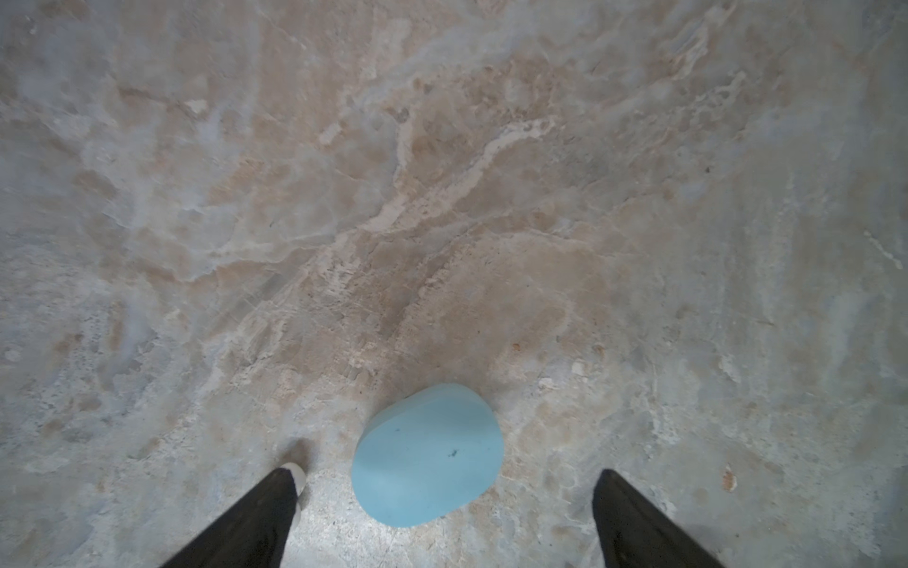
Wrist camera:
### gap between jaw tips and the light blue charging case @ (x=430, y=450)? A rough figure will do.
1 inch

